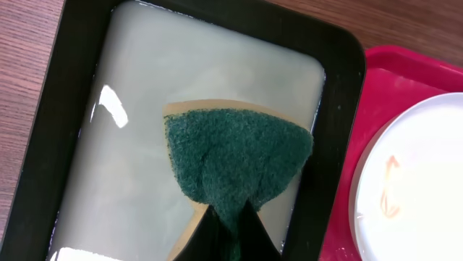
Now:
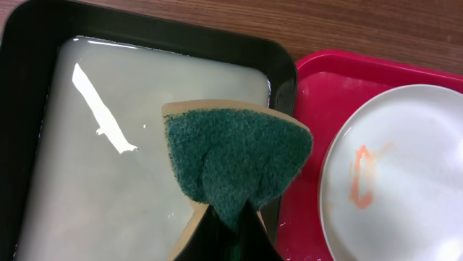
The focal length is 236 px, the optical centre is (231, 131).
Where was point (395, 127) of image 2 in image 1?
[440, 131]
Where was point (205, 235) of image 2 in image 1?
on the gripper
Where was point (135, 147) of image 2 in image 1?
hidden
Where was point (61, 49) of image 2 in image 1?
[115, 10]
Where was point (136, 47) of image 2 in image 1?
[193, 18]
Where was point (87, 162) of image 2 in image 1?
[133, 136]
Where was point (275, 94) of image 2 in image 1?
[331, 86]
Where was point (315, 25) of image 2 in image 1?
[374, 17]
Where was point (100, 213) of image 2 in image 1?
[143, 188]
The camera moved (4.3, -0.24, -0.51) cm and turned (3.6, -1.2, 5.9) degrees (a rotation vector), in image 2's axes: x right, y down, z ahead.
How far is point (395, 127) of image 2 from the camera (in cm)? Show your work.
Match in image 1: (440, 131)
Lens distortion: small
With the camera's turn undone = (440, 131) rotated by (-3.6, 1.2, -5.9) degrees = (448, 124)
Parallax in x = 448 - 395 = 53 px
Pixels from centre = 448 - 231 = 217 px
Depth = (focal length * move right - pixels from centre * move ahead) / parallax = (236 * 4.3 - 217 * (-0.51)) / 53 = (1014.8 - (-110.67)) / 53 = 1125.47 / 53 = 21.2 cm
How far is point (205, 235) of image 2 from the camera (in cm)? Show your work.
Match in image 1: it moves with the camera, so can't triangulate
Depth ≈ 6.7 cm
